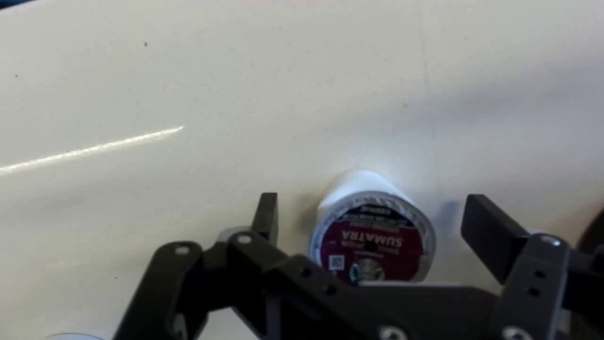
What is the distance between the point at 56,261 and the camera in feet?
0.644

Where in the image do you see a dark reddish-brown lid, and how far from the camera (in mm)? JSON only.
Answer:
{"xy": [373, 241], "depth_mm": 139}

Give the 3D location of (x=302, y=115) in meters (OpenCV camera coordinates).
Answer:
(-0.001, -0.026, 0.163)

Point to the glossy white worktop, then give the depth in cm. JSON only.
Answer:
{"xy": [259, 95], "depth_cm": 16.0}

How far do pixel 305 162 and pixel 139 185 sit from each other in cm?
8.6

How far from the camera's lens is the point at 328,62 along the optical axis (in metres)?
0.154

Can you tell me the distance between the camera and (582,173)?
170 millimetres

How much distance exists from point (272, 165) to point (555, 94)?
13.4 cm

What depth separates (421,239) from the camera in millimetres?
135

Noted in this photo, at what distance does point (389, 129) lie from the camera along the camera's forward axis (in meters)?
0.164

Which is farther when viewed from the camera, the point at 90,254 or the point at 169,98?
the point at 90,254

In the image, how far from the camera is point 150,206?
0.182 metres

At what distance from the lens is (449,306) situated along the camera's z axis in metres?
0.088

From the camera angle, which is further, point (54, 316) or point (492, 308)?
point (54, 316)

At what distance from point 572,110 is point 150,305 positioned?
0.615 feet

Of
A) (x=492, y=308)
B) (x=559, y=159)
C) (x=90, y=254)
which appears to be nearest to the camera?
(x=492, y=308)

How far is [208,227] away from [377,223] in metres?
0.095

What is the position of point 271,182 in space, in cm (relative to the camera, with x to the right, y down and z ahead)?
(-1.6, 0.6, 17.6)

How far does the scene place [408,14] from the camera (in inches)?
5.77
